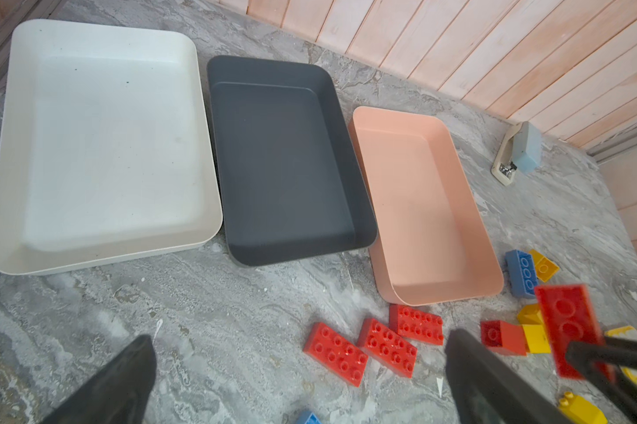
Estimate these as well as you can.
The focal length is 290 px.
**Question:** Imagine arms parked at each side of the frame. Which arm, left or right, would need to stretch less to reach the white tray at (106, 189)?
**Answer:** left

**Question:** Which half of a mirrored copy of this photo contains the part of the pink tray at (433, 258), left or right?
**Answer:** left

